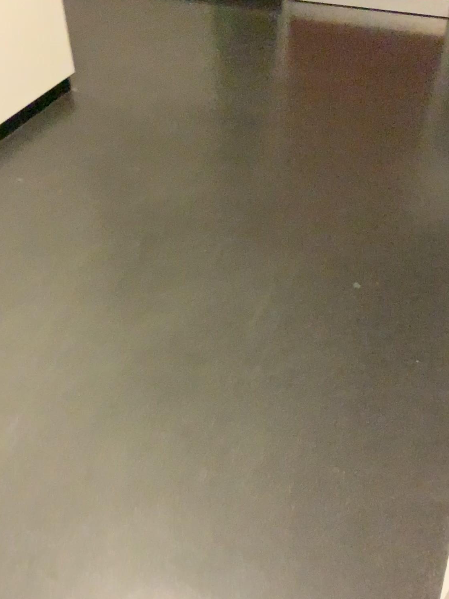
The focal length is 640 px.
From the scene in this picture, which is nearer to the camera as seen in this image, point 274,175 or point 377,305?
point 377,305

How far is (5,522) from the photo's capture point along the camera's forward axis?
1.46 meters

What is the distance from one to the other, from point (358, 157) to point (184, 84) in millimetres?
1035

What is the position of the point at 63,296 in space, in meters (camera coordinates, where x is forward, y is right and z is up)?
(2.03, -0.51, 0.01)

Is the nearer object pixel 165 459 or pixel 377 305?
pixel 165 459

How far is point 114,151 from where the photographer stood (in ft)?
8.83

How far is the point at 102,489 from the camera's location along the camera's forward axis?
4.99 feet

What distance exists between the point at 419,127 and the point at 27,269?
176cm

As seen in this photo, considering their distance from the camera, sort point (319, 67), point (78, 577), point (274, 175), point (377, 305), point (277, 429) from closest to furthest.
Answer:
point (78, 577) < point (277, 429) < point (377, 305) < point (274, 175) < point (319, 67)

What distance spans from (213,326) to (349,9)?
8.82ft

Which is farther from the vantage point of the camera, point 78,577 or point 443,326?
point 443,326

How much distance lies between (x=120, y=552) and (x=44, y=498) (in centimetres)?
24

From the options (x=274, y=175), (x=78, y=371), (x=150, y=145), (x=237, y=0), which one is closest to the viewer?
(x=78, y=371)

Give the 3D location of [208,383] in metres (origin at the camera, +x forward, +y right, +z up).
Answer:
(1.76, -0.05, -0.23)

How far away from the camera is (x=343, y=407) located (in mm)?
1691

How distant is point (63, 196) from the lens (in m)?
2.44

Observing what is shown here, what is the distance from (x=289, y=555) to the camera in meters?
1.39

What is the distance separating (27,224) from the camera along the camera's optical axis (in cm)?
232

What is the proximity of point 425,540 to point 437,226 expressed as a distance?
1.19 metres

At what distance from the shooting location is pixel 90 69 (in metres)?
3.30

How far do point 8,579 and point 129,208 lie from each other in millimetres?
1386

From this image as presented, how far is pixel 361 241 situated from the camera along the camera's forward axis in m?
2.20

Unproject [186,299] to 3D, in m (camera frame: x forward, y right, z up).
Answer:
(2.01, -0.12, 0.00)
